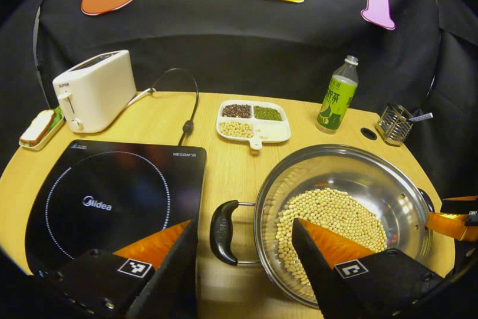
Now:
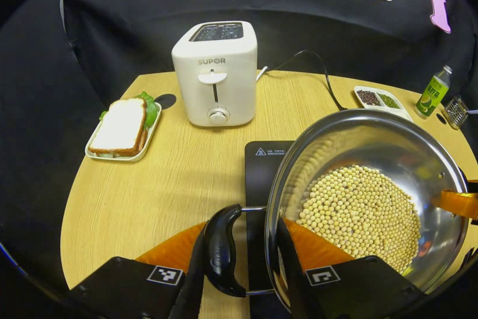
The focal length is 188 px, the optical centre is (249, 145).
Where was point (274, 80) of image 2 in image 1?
[152, 99]
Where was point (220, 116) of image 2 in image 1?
[75, 124]
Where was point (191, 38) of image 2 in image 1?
[76, 67]
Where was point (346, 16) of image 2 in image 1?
[241, 30]
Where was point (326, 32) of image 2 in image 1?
[219, 50]
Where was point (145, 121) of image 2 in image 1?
[51, 126]
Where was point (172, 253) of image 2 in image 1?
on the gripper
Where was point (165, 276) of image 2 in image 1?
on the gripper
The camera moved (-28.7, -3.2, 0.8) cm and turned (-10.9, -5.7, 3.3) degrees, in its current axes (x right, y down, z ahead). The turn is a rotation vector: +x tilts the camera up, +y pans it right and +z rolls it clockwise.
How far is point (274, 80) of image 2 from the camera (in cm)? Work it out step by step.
Same point in image 1: (152, 99)
Lens distortion: too large to triangulate
Depth ≈ 42.3 cm
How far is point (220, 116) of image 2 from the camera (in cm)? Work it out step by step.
Same point in image 1: (75, 124)
Lens distortion: too large to triangulate
Depth ≈ 27.5 cm
